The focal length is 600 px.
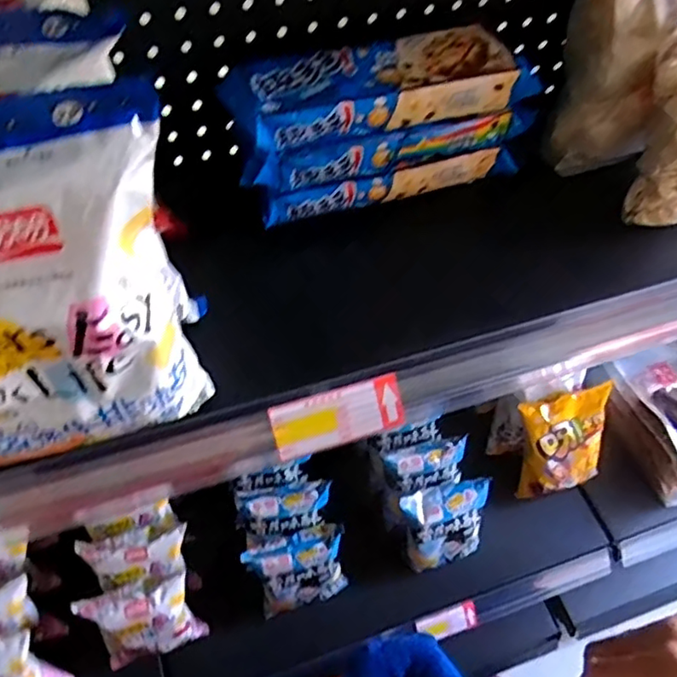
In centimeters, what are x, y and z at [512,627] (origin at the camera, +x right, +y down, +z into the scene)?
(34.1, 56.6, 118.2)

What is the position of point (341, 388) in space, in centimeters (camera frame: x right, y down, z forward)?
(0.2, 3.5, 42.3)

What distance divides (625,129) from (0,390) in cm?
51.0

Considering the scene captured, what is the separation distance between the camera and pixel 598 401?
90.0cm

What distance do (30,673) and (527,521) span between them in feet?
2.43

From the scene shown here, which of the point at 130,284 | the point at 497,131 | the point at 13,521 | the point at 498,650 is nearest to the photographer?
the point at 130,284

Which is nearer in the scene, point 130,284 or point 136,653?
point 130,284

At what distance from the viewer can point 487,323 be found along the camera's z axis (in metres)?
0.81

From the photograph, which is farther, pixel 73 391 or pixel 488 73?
pixel 488 73

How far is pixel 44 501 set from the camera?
0.40 meters

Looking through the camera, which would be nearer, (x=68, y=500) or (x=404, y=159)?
(x=68, y=500)

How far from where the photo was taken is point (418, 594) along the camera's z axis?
0.98 m

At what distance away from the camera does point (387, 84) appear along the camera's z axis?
0.42m

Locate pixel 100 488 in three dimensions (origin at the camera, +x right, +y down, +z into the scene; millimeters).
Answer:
(-161, 101, 407)

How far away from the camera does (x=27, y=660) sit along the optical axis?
2.425 feet

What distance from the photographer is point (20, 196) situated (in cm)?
24.4

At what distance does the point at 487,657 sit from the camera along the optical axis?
116.7cm

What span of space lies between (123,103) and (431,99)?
0.26 meters

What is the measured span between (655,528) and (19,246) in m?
0.99

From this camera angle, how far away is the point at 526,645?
1163 millimetres

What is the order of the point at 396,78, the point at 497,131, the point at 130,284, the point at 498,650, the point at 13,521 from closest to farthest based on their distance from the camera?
the point at 130,284, the point at 13,521, the point at 396,78, the point at 497,131, the point at 498,650

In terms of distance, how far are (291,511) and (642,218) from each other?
56.5 centimetres

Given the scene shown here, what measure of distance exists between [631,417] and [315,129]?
802 mm
